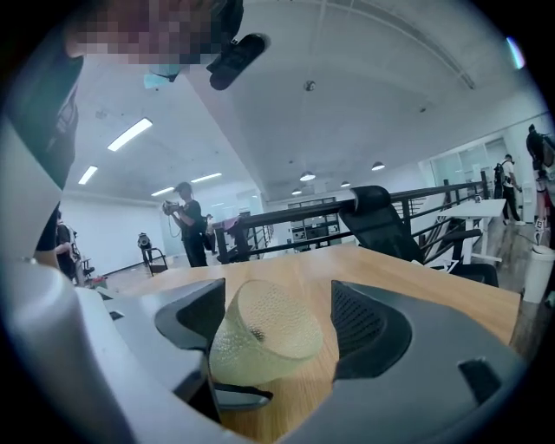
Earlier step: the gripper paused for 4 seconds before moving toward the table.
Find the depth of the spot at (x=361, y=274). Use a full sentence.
Seen from the camera, the spot at (x=361, y=274) lies at a depth of 36.1 cm.
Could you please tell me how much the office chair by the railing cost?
Can't tell from the photo.
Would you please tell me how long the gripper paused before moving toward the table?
The gripper paused for 4 seconds.
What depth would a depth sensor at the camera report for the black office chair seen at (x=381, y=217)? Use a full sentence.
The camera depth at the black office chair seen at (x=381, y=217) is 72.0 cm.
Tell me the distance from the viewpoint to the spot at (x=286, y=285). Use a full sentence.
Along the camera's viewing axis, the spot at (x=286, y=285) is 40.0 cm out.
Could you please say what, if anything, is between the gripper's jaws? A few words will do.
A pale green, textured cup or bowl.
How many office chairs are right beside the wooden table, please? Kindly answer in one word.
One
